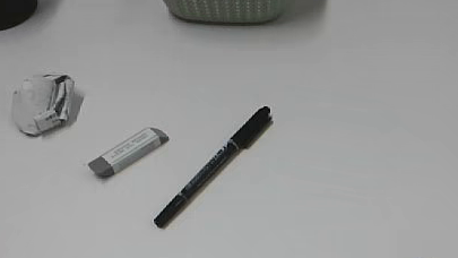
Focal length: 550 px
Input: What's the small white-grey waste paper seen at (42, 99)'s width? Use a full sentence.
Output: A grasp on the small white-grey waste paper seen at (42, 99) requires a jaw opening of about 46 millimeters.
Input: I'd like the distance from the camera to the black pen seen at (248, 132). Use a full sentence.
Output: The camera is separated from the black pen seen at (248, 132) by 447 millimeters.
